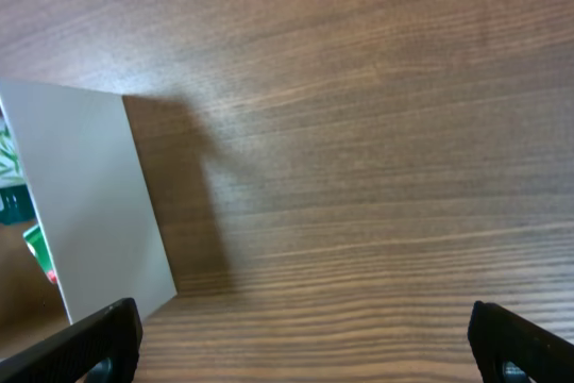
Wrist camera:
Please say if the bottle at x=3, y=203 is on the left or right of the tool. Answer: left
Is the gripper going to be short of the bottle at x=3, y=203 even after moving 24 centimetres in the direction it points? Yes or no? Answer: no
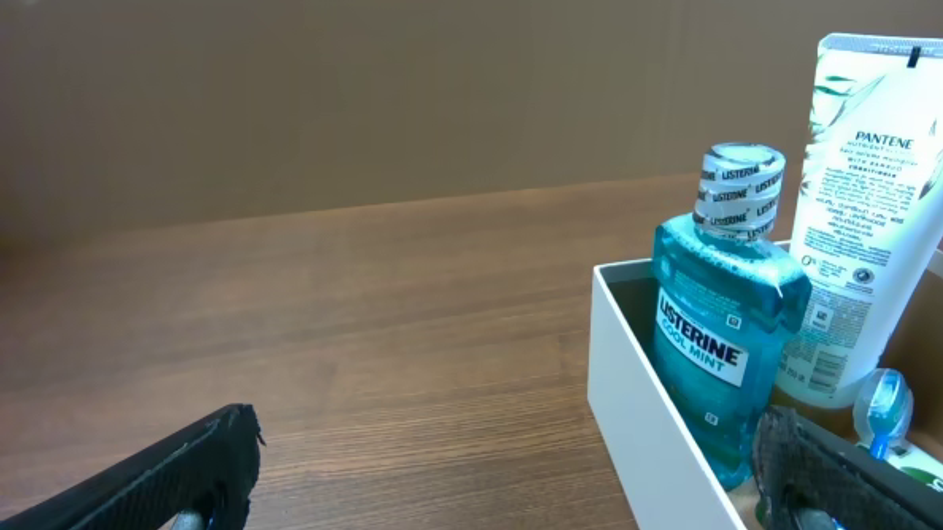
Please say if the blue mouthwash bottle is on the left or right of the tool. Answer: right
Is the gripper going to be short of the white tube at x=915, y=105 even after moving 34 centimetres in the direction it points? Yes or no? Answer: no
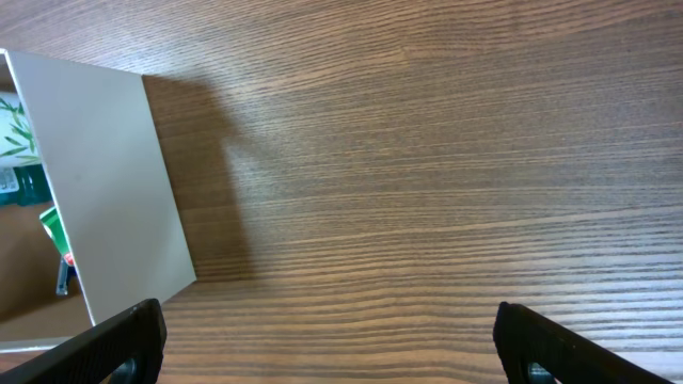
Please say if the bottle at x=25, y=188 is on the left or right of the tool. Answer: left
Is the gripper going to be short of the box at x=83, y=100 even after moving 7 centimetres in the direction it points? Yes or no? Answer: yes
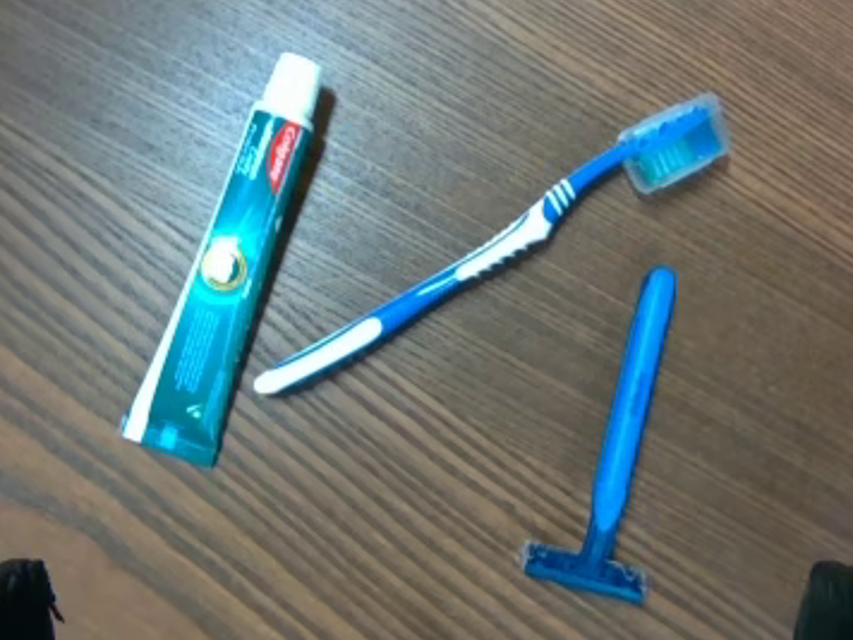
Please say if the blue razor at x=581, y=571 is on the left or right of the tool. Answer: right
Is the gripper going to be short of the blue toothbrush at x=672, y=145 even after moving 10 centimetres in the direction it points? Yes or no? Answer: yes
